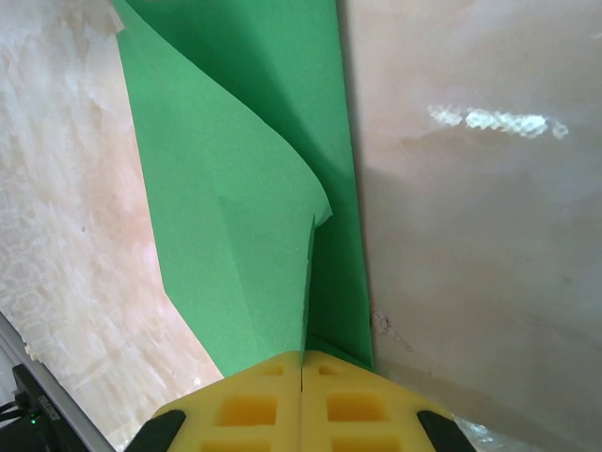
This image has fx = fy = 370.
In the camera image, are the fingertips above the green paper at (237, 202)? No.
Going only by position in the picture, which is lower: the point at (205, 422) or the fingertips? The point at (205, 422).
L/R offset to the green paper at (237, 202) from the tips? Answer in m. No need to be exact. 0.02 meters left.
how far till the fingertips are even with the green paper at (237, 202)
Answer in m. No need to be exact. About 0.03 meters.
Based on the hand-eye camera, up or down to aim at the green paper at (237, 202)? Up.
